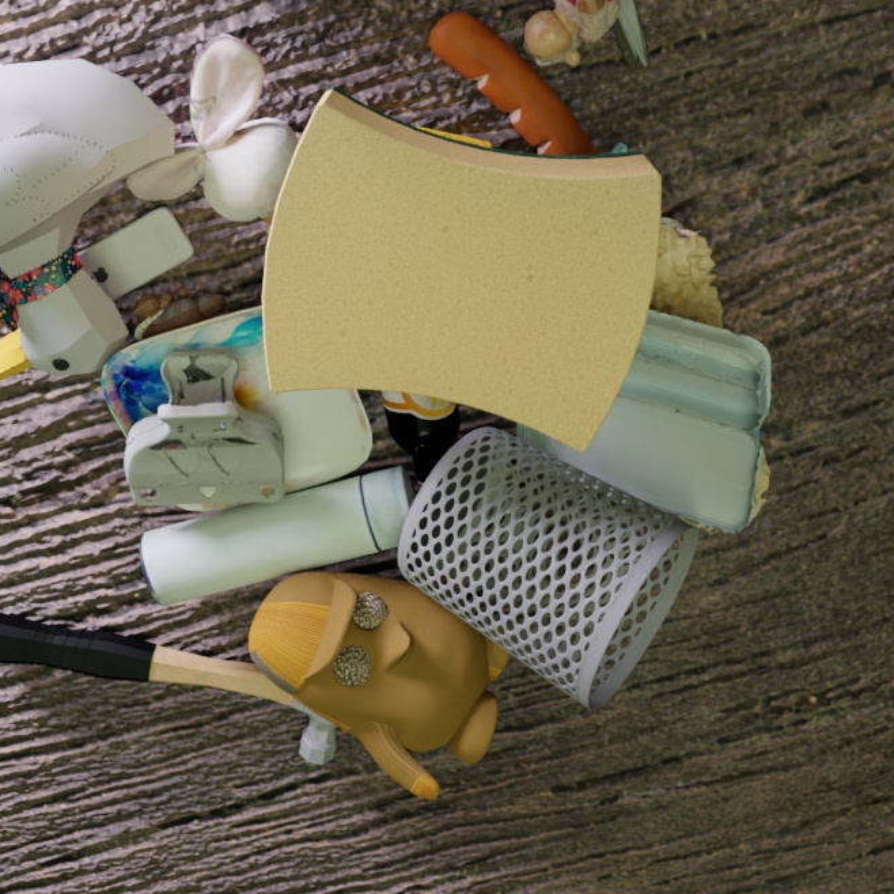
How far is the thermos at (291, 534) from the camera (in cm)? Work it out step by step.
Opposite edges: (143, 571), (410, 501)
Real span across the line of sight ≈ 22.9 cm
Span in the image = √((410 − 143)² + (571 − 501)²) = 276 px
Focal length ≈ 1250 px
Distance = focal length × real span / span in the image = 1250 × 22.9 / 276 = 103.7 cm
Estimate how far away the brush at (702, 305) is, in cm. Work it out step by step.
Opposite edges: (672, 218), (752, 521)
Real span across the line of sight ≈ 25.0 cm
Span in the image = √((752 − 672)² + (521 − 218)²) = 313 px
Distance = focal length × real span / span in the image = 1250 × 25.0 / 313 = 99.8 cm
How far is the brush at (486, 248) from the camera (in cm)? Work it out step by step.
Opposite edges: (270, 230), (649, 311)
Real span across the line of sight ≈ 26.0 cm
Span in the image = √((649 − 270)² + (311 − 230)²) = 388 px
Distance = focal length × real span / span in the image = 1250 × 26.0 / 388 = 83.8 cm
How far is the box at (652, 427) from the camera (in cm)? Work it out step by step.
Opposite edges: (521, 426), (734, 532)
Real span across the line of sight ≈ 18.2 cm
Span in the image = √((734 − 521)² + (532 − 426)²) = 238 px
Distance = focal length × real span / span in the image = 1250 × 18.2 / 238 = 95.6 cm
